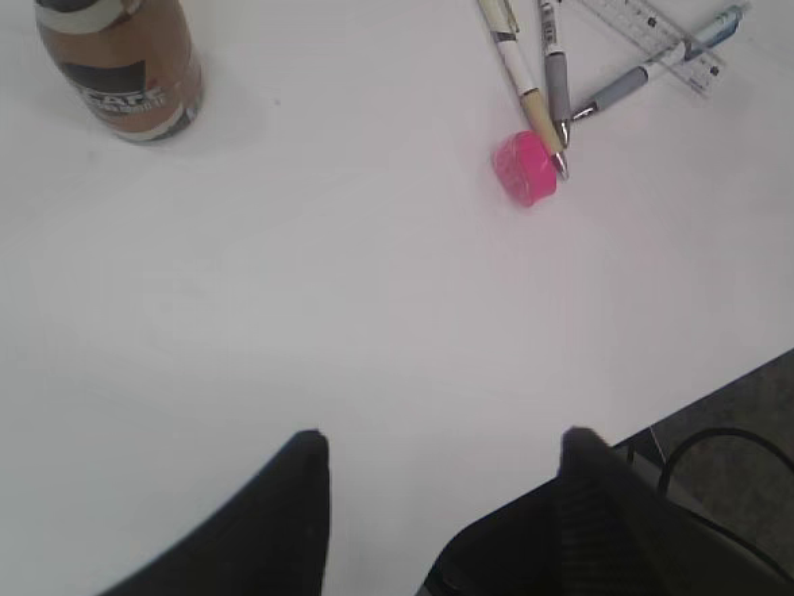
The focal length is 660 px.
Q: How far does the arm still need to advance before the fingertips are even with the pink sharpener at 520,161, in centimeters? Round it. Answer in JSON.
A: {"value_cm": 26}
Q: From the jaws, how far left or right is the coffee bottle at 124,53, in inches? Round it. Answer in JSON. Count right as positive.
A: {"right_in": -5}
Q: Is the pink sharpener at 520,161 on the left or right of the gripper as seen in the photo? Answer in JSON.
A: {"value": "right"}
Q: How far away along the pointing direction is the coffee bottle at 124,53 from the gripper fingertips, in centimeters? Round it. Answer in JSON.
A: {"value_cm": 18}
